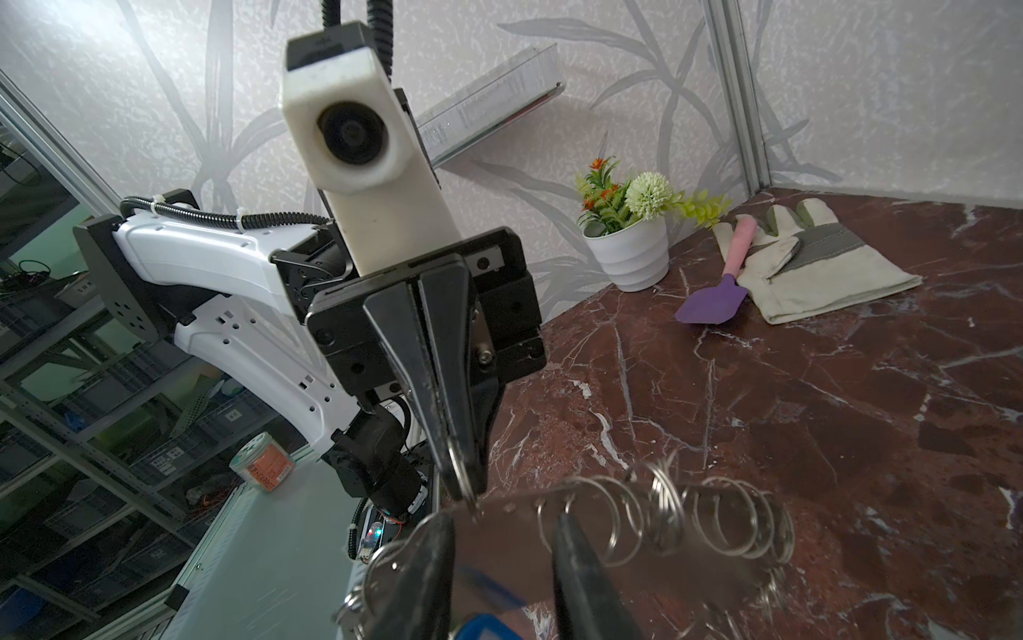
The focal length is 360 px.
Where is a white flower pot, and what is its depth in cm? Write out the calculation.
Pixel: (630, 254)
Edges: (601, 265), (667, 248)
Apparent size = sqrt((667 - 601)**2 + (265 - 248)**2) = 68 px
Actual size ~ 10.6 cm
Depth = focal length * actual size / apparent size = 360 * 10.6 / 68 = 56.1 cm
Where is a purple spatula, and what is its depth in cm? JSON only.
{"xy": [712, 305], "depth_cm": 47.5}
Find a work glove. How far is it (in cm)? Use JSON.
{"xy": [811, 272], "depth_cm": 44.1}
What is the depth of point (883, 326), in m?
0.350
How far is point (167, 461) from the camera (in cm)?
207.9
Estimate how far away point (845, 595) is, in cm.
22.9
